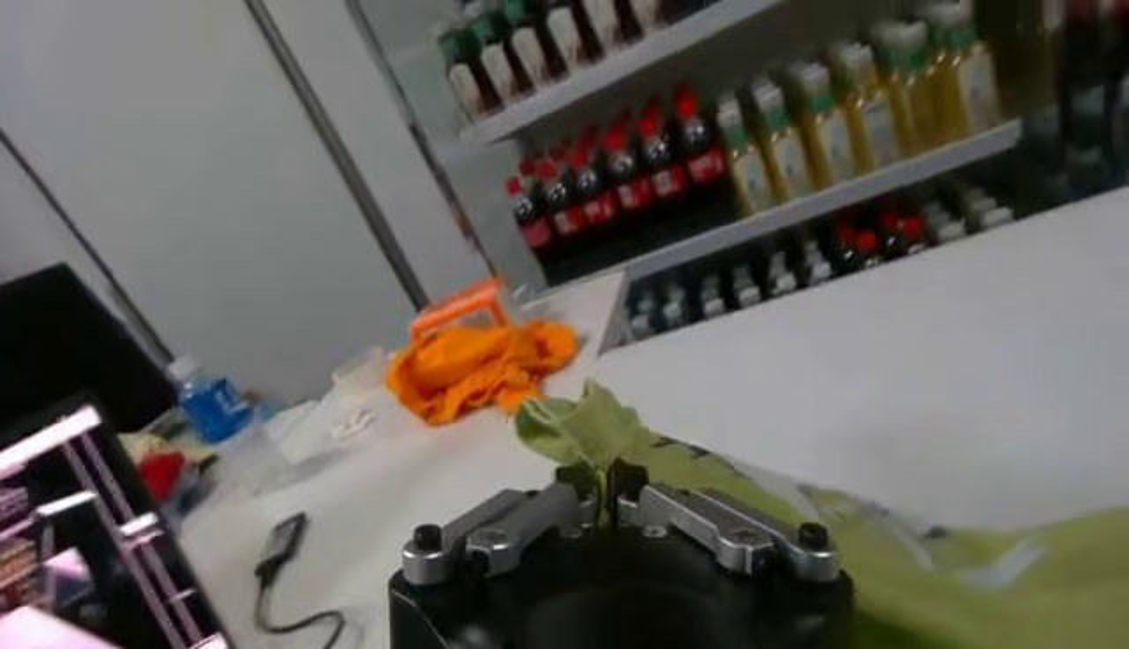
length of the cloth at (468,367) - 24 centimeters.
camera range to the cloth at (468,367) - 74 centimeters.
